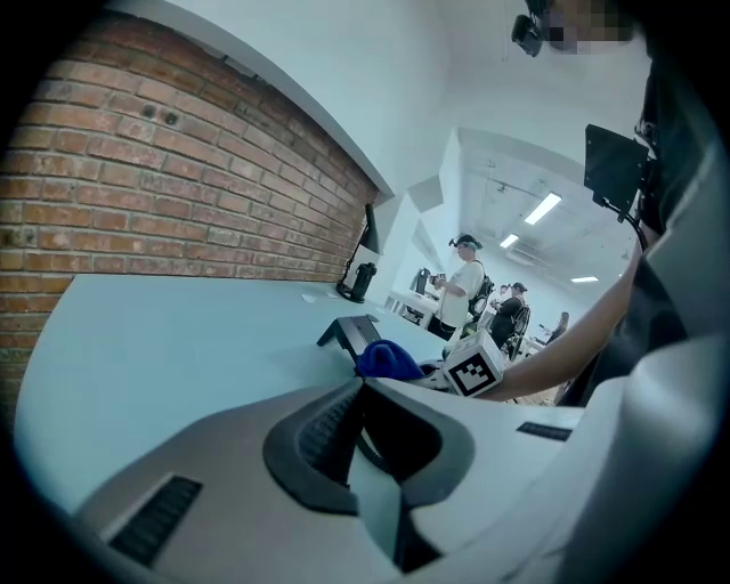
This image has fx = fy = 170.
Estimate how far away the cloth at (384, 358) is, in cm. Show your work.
Real span ≈ 10.4 cm
Opposite edges: (360, 356), (414, 362)
Apparent span = √((414 − 360)² + (362 − 356)²) = 54 px
Depth = focal length × real span ÷ apparent span = 170 × 10.4 ÷ 54 = 32.7 cm
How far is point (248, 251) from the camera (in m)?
0.572
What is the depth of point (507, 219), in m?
3.507
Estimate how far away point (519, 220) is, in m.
3.215
